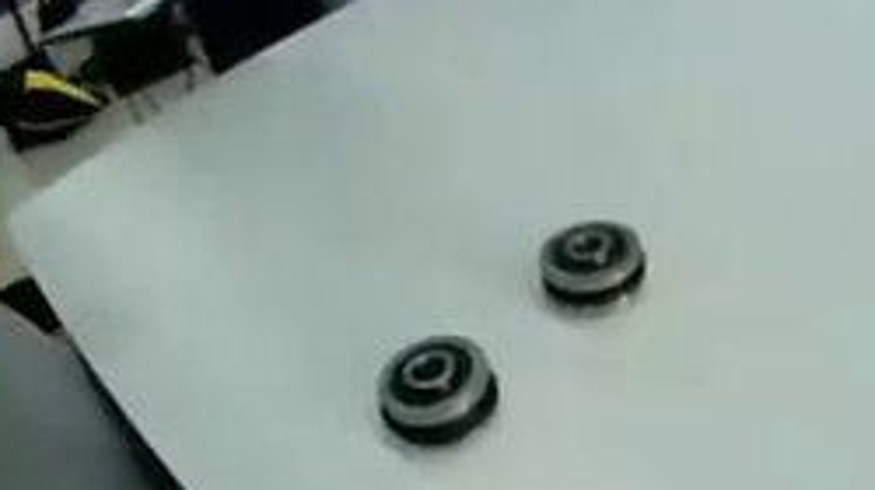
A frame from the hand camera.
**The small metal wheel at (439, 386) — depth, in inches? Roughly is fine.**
10 inches

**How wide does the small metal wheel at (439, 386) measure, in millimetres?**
42 millimetres

